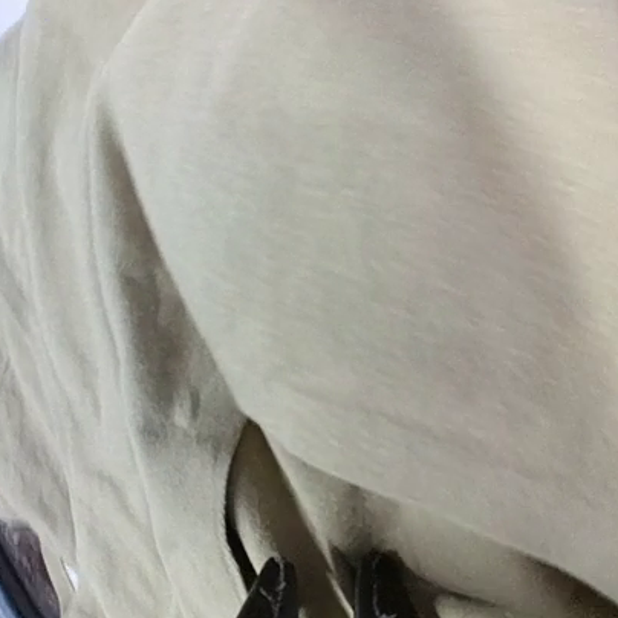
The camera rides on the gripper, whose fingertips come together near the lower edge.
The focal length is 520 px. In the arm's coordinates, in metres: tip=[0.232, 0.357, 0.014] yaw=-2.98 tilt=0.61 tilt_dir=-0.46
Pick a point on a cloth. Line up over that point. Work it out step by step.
Cloth: at (360, 233)
Spot straight below the gripper: (330, 597)
Error right in the picture ≈ 0.008 m
Error up in the picture ≈ 0.069 m
Picture right, in the arm's axes = (cos(yaw), sin(yaw)) = (cos(-2.98), sin(-2.98)) = (-0.987, -0.161)
Picture up, in the arm's axes = (-sin(yaw), cos(yaw)) = (0.161, -0.987)
Move = error right × picture right + error up × picture up = 0.008 × (-0.987, -0.161) + 0.069 × (0.161, -0.987) = (0.003, -0.069) m
Target = tip + move = (0.232, 0.357) + (0.003, -0.069) = (0.235, 0.288) m
Distance to move = √(0.003² + (-0.069)²) = 0.069 m
Lined up already (within 0.02 m)? 0.069 ≥ 0.02, so no
